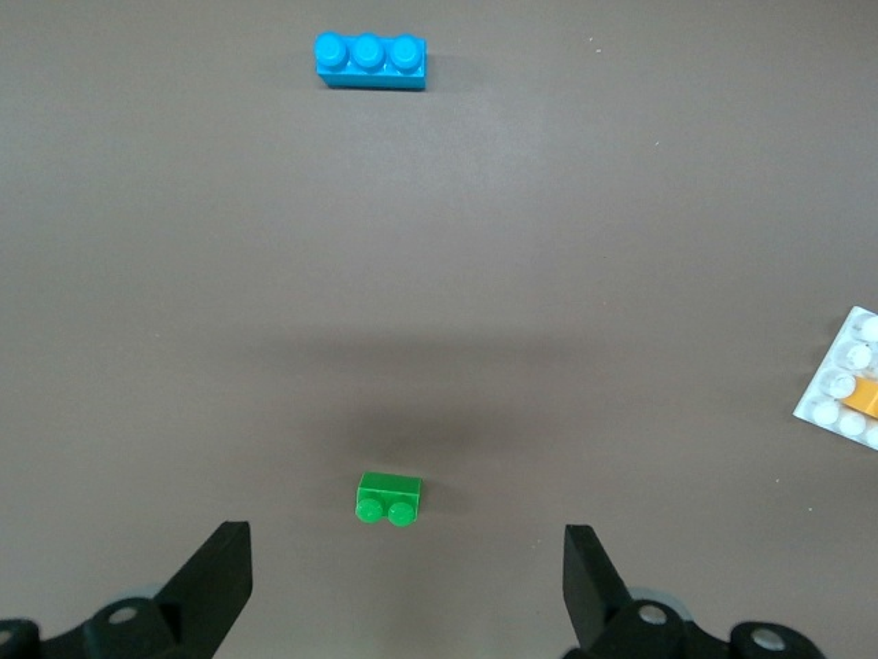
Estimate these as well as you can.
### the green two-stud brick @ (388, 497) how wide
Around 63 mm across.

### What's the camera's distance to the green two-stud brick @ (388, 497)?
About 532 mm.

### Please report the distance between the lens and the blue three-stud brick @ (372, 59).
About 439 mm.

